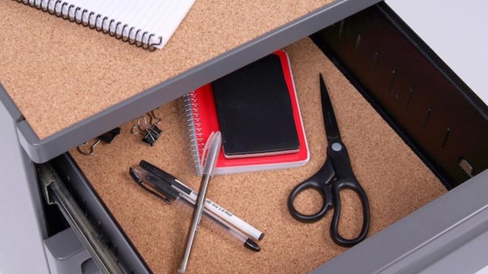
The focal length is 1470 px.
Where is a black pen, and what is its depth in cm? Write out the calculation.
Pixel: (177, 196)
Opposite edges: (130, 168), (260, 248)
Size in pixels = √((260 − 130)² + (248 − 168)²) = 153 px
Actual size ≈ 15.0 cm
Distance = focal length × actual size ÷ size in pixels = 1470 × 15.0 ÷ 153 = 144.1 cm
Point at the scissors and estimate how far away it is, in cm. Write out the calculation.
Pixel: (331, 179)
Opposite edges: (321, 75), (338, 244)
Size in pixels = √((338 − 321)² + (244 − 75)²) = 170 px
Actual size ≈ 16.9 cm
Distance = focal length × actual size ÷ size in pixels = 1470 × 16.9 ÷ 170 = 146.1 cm
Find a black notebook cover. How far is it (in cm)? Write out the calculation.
Pixel: (256, 110)
Opposite edges: (251, 64), (262, 155)
Size in pixels = √((262 − 251)² + (155 − 64)²) = 92 px
Actual size ≈ 9.4 cm
Distance = focal length × actual size ÷ size in pixels = 1470 × 9.4 ÷ 92 = 150.2 cm
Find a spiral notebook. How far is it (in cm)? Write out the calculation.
Pixel: (211, 123)
Opposite edges: (187, 124), (306, 141)
Size in pixels = √((306 − 187)² + (141 − 124)²) = 120 px
Actual size ≈ 12.2 cm
Distance = focal length × actual size ÷ size in pixels = 1470 × 12.2 ÷ 120 = 149.4 cm
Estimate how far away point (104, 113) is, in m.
1.291
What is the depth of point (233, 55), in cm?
133.9
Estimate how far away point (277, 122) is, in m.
1.492
